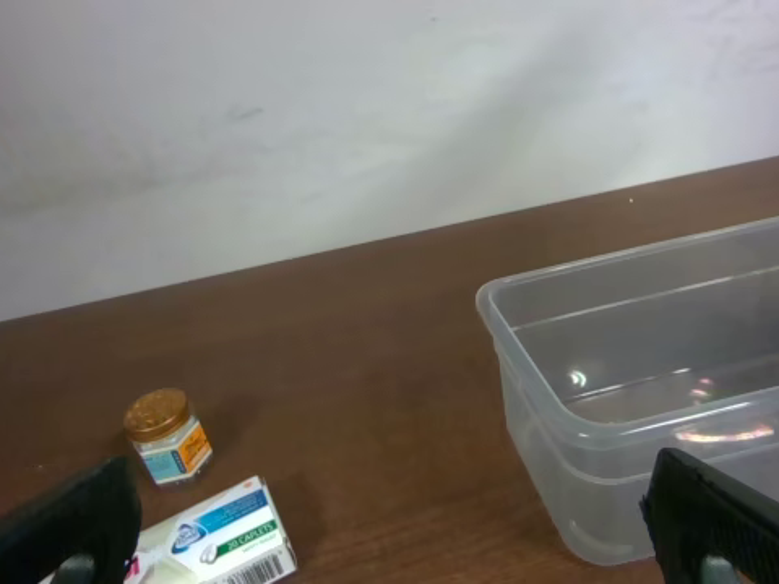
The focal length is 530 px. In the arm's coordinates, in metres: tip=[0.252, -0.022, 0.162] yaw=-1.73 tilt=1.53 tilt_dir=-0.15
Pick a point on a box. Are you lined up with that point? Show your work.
Box: pixel (226, 531)
Going straight down, the gripper lands: below the picture
Offset right in the picture ≈ -0.106 m
Offset up in the picture ≈ 0.104 m
Picture right, in the arm's axes = (cos(yaw), sin(yaw)) = (cos(-1.73), sin(-1.73)) = (-0.159, -0.987)
Picture up, in the arm's axes = (-sin(yaw), cos(yaw)) = (0.987, -0.159)
Move = offset right * picture right + offset up * picture up = -0.106 * (-0.159, -0.987) + 0.104 * (0.987, -0.159) = (0.120, 0.088) m
Target = tip + move = (0.252, -0.022) + (0.120, 0.088) = (0.372, 0.066) m
Distance to move = sqrt(0.120^2 + 0.088^2) = 0.149 m
Lined up (within 0.02 m)? 0.149 >= 0.02, so no
